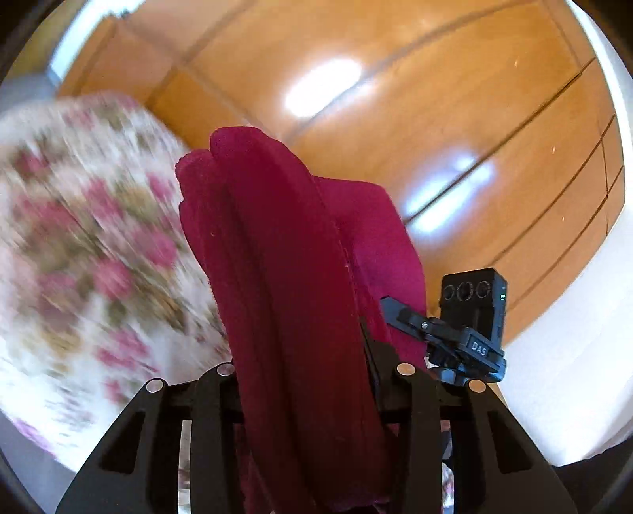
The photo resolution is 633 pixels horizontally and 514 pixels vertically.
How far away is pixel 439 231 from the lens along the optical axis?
0.678m

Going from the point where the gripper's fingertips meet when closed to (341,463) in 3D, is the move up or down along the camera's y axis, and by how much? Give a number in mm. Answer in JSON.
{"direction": "down", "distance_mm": 29}

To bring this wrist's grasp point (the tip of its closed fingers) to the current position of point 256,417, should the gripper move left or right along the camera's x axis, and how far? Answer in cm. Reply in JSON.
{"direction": "left", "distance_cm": 1.8}

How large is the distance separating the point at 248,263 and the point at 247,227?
0.013 meters

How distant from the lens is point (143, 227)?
26.0 centimetres

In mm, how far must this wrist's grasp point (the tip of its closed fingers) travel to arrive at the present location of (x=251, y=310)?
59

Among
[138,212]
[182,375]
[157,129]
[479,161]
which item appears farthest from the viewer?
[479,161]

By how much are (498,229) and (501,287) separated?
66.8 centimetres

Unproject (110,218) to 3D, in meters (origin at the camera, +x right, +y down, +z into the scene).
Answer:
(-0.252, -0.056, 0.216)

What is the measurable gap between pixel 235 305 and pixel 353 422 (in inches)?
2.18

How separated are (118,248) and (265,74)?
515mm

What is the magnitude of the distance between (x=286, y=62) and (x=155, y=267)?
0.541 meters

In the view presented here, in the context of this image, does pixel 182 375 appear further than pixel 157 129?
No

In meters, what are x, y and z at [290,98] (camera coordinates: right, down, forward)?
(-0.062, -0.402, 0.491)

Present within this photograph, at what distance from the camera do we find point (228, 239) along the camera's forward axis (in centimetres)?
8.6

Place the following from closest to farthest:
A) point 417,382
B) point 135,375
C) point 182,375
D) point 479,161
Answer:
point 417,382 → point 135,375 → point 182,375 → point 479,161

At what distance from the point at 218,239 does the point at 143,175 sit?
348 millimetres

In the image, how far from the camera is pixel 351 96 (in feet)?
1.608

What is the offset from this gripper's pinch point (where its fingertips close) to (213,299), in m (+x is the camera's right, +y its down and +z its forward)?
(-0.134, 0.011, 0.165)

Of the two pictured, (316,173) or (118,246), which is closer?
(118,246)

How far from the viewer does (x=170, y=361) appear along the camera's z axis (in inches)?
7.40

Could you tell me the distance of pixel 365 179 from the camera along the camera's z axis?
0.606m

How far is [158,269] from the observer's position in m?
0.245

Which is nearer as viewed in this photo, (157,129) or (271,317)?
(271,317)

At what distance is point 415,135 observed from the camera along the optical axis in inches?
21.14

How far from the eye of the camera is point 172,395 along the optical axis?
6.6 cm

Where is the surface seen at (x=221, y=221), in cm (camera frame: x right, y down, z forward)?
(-3.6, -1.6, 8.7)
